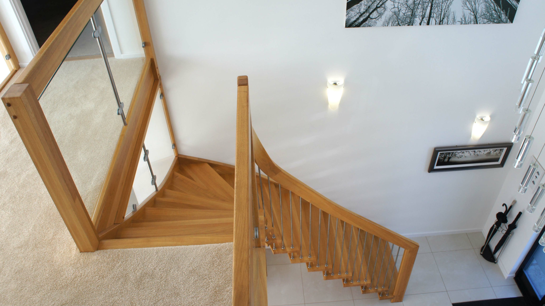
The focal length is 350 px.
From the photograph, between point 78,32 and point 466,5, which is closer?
point 78,32

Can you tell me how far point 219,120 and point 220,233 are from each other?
6.37ft

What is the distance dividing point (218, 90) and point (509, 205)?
4.15 metres

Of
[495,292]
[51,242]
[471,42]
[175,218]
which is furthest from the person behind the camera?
[495,292]

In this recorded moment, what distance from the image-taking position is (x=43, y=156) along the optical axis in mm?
1637

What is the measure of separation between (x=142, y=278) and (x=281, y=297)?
294cm

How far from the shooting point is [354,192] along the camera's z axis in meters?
4.81

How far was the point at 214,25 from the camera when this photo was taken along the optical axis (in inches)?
134

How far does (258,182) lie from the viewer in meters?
4.45

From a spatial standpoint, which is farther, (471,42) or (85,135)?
(471,42)

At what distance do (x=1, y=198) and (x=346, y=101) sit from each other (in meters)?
3.26

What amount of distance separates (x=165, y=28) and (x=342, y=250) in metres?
2.96

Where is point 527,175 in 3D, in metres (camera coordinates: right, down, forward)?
(2.06, 0.18, 2.81)

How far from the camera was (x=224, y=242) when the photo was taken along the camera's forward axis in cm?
208

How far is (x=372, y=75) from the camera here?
12.5 ft

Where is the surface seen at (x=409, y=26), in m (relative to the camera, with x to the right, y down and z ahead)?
(1.38, -1.28, 3.52)

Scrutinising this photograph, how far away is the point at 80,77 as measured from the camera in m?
2.12

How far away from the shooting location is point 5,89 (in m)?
3.27

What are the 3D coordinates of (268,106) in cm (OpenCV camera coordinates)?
(-5, -53, 394)

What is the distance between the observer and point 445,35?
11.8ft

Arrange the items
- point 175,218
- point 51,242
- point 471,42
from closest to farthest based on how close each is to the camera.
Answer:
point 51,242, point 175,218, point 471,42

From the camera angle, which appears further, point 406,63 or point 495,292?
point 495,292

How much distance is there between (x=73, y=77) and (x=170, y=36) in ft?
5.22
